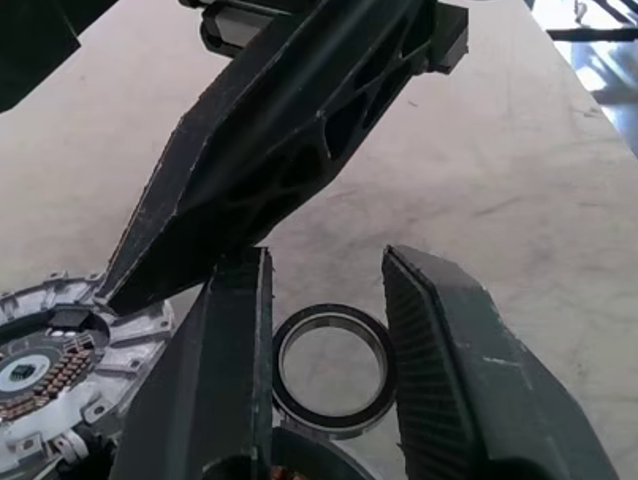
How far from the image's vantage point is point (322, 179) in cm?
10.1

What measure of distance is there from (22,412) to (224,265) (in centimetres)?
10.6

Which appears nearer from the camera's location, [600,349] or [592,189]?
[600,349]

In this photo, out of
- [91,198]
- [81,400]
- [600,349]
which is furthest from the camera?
[91,198]

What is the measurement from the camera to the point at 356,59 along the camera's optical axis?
0.10 m

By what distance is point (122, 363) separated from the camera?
6.42 inches

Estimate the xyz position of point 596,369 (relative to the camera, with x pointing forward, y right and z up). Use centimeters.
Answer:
(19.2, 8.1, -3.8)

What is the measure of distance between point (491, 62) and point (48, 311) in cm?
26.7

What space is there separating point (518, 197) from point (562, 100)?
0.300 feet

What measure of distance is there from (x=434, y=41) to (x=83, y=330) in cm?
13.4

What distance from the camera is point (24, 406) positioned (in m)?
0.16

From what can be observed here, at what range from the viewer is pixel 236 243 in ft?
0.31

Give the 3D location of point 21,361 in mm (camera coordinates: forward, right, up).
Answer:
(175, -86, -36)

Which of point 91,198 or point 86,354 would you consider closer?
point 86,354

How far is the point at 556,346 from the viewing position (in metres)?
0.20

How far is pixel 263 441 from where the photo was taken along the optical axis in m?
0.06

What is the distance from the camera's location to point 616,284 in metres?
0.22
